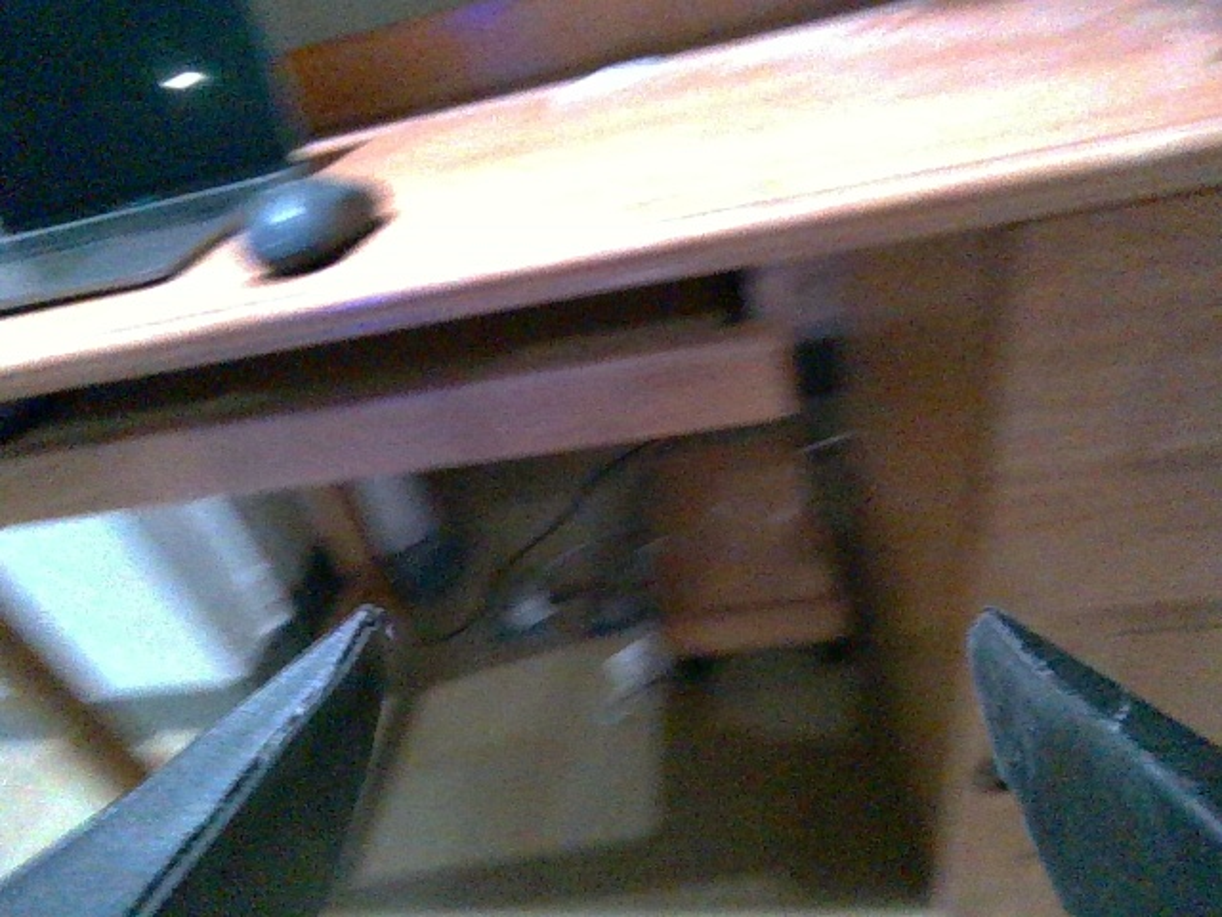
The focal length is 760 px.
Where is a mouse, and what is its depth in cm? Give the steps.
Pixel: (302, 220)
Opposite edges: (245, 239), (374, 207)
Apparent size = sqrt((374 - 245)**2 + (239 - 207)**2) = 133 px
Actual size ~ 7.3 cm
Depth = focal length * actual size / apparent size = 760 * 7.3 / 133 = 41.7 cm
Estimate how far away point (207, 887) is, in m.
0.063
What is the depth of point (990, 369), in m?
0.378
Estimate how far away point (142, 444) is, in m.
0.417
